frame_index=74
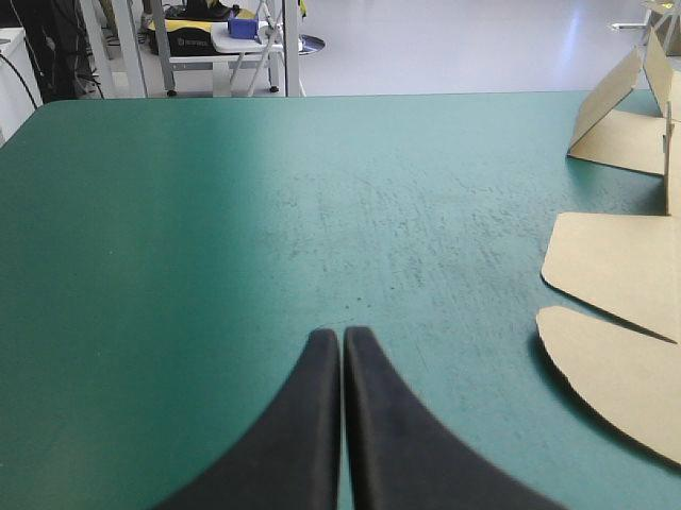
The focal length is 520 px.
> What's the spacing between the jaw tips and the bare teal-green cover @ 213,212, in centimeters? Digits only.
41.0
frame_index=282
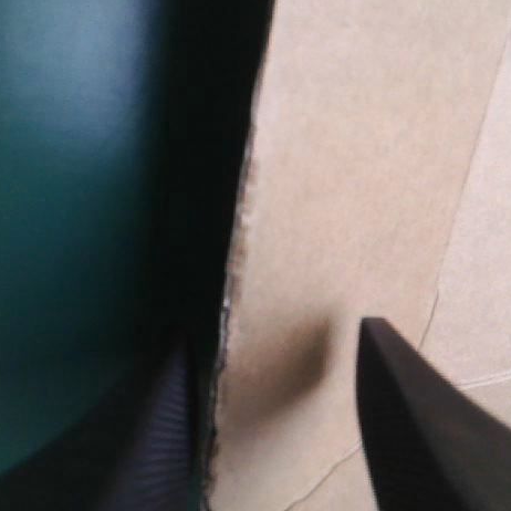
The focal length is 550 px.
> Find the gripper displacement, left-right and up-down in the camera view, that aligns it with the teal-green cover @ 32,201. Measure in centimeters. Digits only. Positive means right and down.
[-5.0, -3.5]
